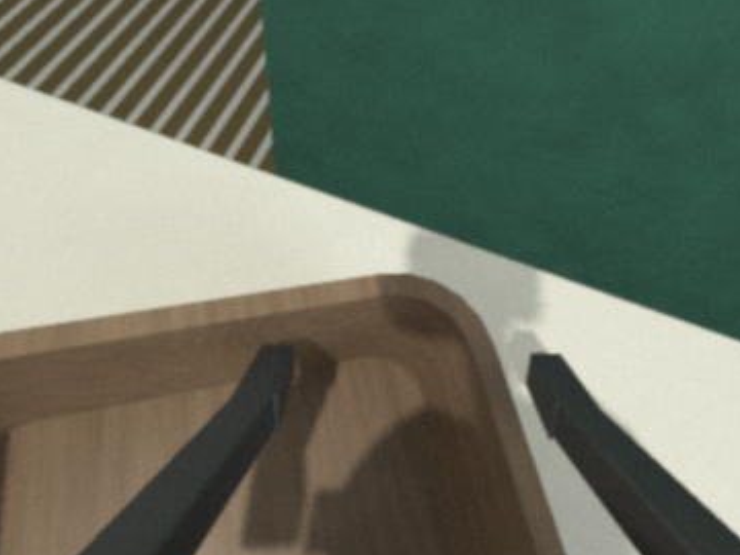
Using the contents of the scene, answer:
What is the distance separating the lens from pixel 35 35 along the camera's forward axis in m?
1.098

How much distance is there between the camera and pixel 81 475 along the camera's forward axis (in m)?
0.172

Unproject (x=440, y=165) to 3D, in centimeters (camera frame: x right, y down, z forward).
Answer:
(9.8, -15.3, 66.3)

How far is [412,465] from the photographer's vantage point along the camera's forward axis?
7.29 inches

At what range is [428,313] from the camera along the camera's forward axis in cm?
14.9

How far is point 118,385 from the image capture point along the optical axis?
0.162 meters

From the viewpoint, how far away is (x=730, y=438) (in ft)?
0.678

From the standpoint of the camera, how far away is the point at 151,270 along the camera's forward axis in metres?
0.209

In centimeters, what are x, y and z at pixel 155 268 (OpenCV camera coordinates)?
(-8.8, -0.4, 20.9)

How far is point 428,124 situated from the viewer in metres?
0.606

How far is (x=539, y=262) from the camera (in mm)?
781
